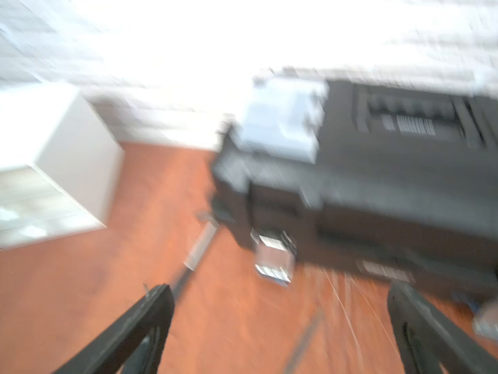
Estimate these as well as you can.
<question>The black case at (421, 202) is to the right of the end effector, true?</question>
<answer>Yes.</answer>
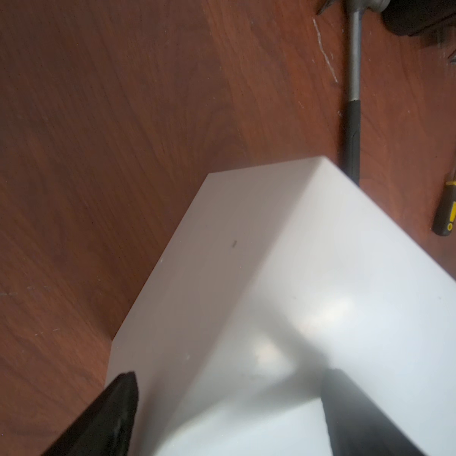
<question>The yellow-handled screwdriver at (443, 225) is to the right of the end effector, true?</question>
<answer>Yes.</answer>
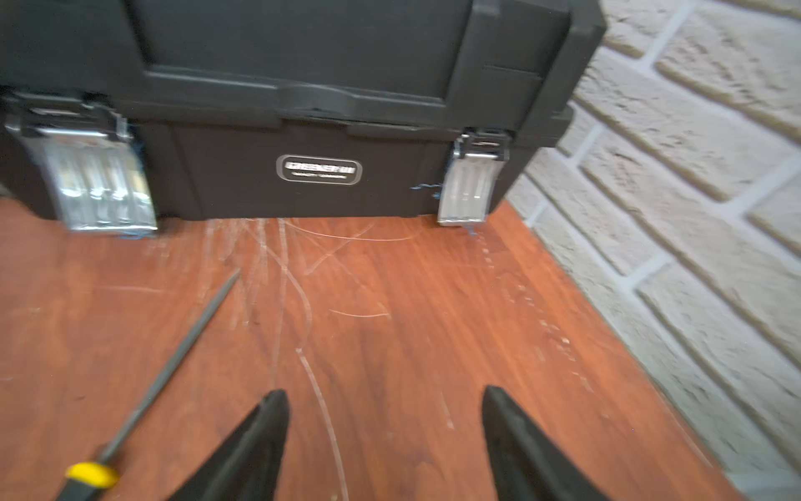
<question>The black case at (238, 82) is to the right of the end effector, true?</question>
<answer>No.</answer>
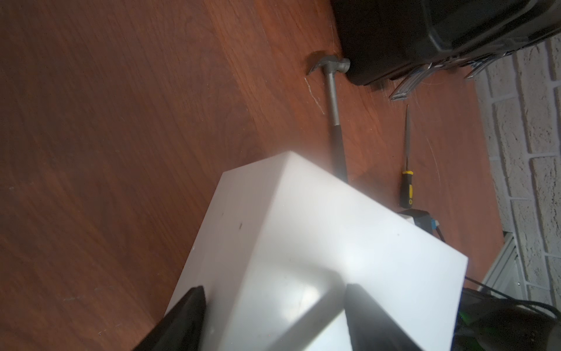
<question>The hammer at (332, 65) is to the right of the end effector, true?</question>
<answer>Yes.</answer>
